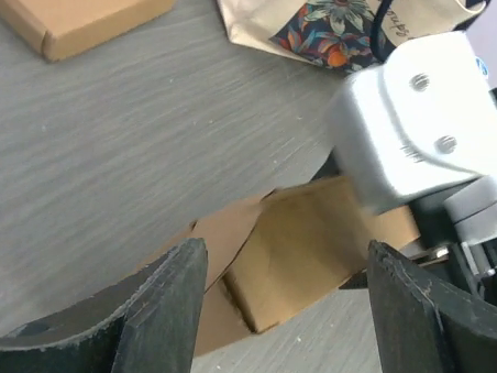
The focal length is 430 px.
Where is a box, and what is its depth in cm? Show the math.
Pixel: (284, 248)
Opposite edges: (255, 197), (313, 303)
Apparent span = √((313 - 255)² + (303 - 197)²) = 121 px
True span ≈ 6.4 cm
Depth = focal length · true span / apparent span = 430 · 6.4 / 121 = 22.7 cm
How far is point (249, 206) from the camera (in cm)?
23.0
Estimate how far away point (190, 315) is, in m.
0.125
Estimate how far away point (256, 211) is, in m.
0.226
